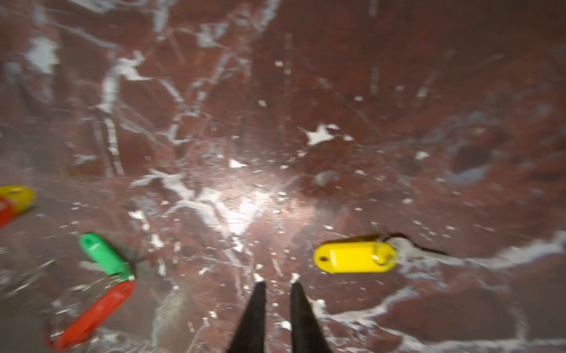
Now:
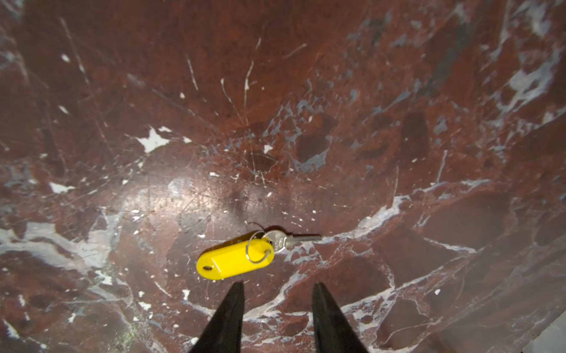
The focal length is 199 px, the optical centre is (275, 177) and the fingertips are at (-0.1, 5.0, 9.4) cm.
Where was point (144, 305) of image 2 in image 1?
[257, 277]
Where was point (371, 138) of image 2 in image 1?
[549, 159]
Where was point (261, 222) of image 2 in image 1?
[389, 227]
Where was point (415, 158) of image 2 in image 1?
out of view
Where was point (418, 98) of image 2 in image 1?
out of view
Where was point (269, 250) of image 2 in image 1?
[391, 257]
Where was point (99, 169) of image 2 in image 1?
[269, 154]
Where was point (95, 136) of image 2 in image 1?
[276, 126]
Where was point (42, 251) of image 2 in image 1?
[204, 212]
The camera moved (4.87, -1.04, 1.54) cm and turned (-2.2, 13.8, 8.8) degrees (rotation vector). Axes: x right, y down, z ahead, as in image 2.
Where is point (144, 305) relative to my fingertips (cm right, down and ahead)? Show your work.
Match in image 1: (257, 277)
Lens distortion: small
With the camera's turn undone = (257, 277) rotated by (2.2, -13.8, -8.8) degrees = (223, 277)
Parallax in x = 223 - 144 = 79 px
Pixels from centre = 223 - 275 = -52 px
Depth = (focal length * move right - pixels from centre * move ahead) / parallax = (199 * 4.87 - (-52) * 1.54) / 79 = (969.13 - (-80.08)) / 79 = 1049.21 / 79 = 13.3 cm
Right of the camera: about -8.7 cm
Down from the camera: about 8.0 cm
Offset = (right, down, depth) - fingertips = (-8.7, 8.0, 13.3) - (-0.1, 5.0, 9.4) = (-8.6, 3.0, 3.9) cm
Between the fingers? no
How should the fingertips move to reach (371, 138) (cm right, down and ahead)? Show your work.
Match in image 1: (549, 159)
Lens distortion: small
With the camera's turn undone = (549, 159) rotated by (2.2, -13.8, -8.8) degrees = (440, 127)
Parallax in x = 440 - 371 = 69 px
Pixels from centre = 440 - 275 = 165 px
Depth = (focal length * move right - pixels from centre * move ahead) / parallax = (199 * 4.87 - 165 * 1.54) / 69 = (969.13 - 254.1) / 69 = 715.03 / 69 = 10.4 cm
Right of the camera = (x - centre x) * depth / focal length = (371 - 275) * 10.4 / 199 = 5.0 cm
Down from the camera = (y - centre y) * depth / focal length = (138 - 177) * 10.4 / 199 = -2.0 cm
Offset = (right, down, depth) - fingertips = (5.0, -2.0, 10.4) - (-0.1, 5.0, 9.4) = (5.1, -7.0, 1.0) cm
Between the fingers? no
